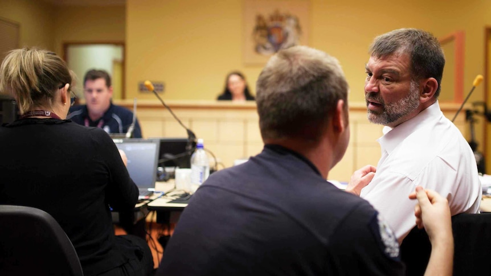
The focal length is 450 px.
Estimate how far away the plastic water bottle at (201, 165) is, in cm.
231.4
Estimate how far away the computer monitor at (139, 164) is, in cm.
219.1
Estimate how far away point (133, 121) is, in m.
3.05
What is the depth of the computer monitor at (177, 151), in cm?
269.5
